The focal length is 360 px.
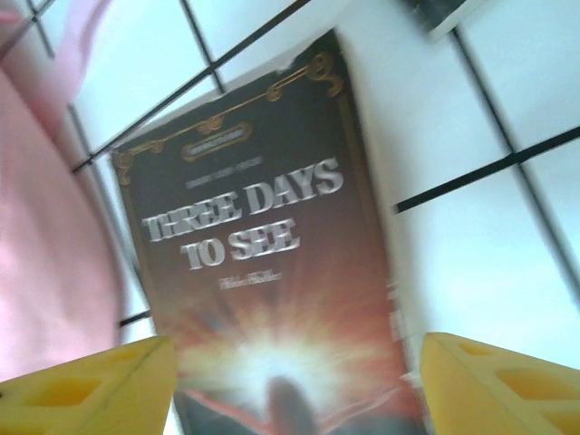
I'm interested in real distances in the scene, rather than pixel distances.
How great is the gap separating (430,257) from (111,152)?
17.8cm

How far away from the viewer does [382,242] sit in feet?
0.446

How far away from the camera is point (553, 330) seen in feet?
0.432

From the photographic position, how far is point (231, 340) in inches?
6.92

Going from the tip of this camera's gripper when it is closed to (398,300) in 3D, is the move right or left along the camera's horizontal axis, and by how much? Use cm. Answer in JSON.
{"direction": "right", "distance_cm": 3.9}

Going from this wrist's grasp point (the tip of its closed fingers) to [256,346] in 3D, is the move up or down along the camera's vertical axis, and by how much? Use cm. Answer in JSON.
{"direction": "down", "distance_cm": 2.5}

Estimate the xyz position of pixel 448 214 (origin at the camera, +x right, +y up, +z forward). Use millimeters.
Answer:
(63, 3, 142)

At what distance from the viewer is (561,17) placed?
122 millimetres

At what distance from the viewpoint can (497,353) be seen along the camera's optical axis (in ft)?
0.248

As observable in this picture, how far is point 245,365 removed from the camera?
0.572ft

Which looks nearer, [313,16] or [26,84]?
[313,16]

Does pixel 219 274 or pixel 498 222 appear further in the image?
pixel 219 274

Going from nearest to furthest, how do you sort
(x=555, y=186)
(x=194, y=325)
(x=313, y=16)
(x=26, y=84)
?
(x=555, y=186) < (x=313, y=16) < (x=194, y=325) < (x=26, y=84)

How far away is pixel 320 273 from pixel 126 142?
0.130 meters

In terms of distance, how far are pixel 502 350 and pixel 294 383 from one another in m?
0.107

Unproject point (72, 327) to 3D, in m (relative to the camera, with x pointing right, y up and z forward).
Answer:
(-0.117, -0.057, 0.192)

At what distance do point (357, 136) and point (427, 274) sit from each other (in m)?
0.063

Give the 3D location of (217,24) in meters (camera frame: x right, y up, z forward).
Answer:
(-0.035, 0.097, 0.174)

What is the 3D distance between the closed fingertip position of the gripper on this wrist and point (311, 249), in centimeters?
6.3

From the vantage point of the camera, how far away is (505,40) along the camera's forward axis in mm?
129

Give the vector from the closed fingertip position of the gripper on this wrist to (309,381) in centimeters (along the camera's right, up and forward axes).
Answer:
(0.7, -3.7, 6.6)

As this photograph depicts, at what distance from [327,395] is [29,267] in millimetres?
159

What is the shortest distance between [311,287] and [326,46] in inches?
3.85

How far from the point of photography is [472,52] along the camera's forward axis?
0.133 m

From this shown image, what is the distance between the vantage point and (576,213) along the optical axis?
12.5 cm

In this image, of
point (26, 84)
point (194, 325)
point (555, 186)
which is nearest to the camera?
point (555, 186)
